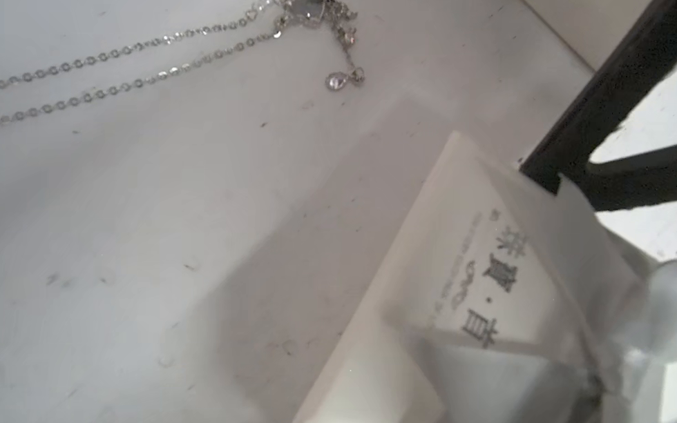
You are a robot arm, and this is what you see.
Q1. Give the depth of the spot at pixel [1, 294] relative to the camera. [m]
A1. 0.119 m

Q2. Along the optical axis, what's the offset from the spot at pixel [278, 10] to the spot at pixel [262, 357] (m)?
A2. -0.038 m

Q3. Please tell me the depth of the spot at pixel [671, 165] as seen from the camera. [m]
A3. 0.101 m

